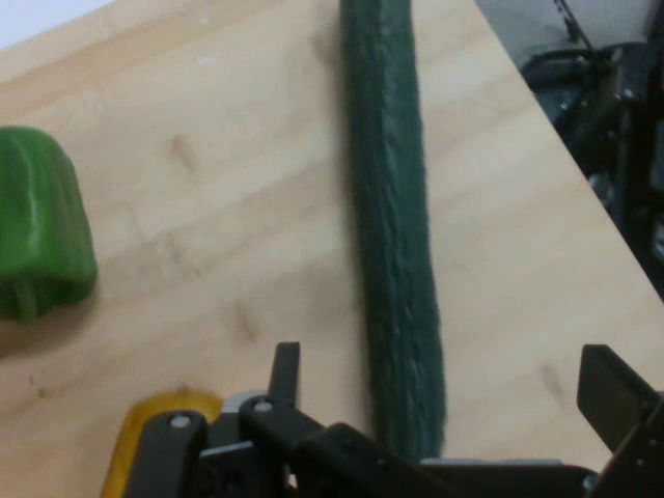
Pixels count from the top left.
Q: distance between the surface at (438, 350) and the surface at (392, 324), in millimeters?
Best guess: 25mm.
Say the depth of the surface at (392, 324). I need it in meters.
I'd estimate 0.301m.
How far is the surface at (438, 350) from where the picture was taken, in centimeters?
About 30.2cm from the camera.
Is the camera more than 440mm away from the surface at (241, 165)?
no
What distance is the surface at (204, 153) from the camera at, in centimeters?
Roughly 34.6cm.
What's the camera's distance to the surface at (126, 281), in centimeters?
The surface at (126, 281) sits about 32.9cm away.
